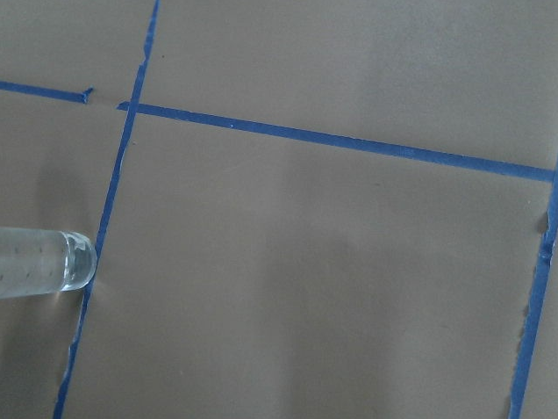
Looking at this photo, what's the depth of the surface at 460,225? I'd say 341 millimeters.
Looking at this photo, what's the depth of the surface at 477,236? I'd say 337 millimeters.
Looking at this photo, what's the depth of the surface at 418,171? I'd say 353 millimeters.
Looking at this photo, what's the depth of the surface at 211,27? I'd say 412 millimeters.
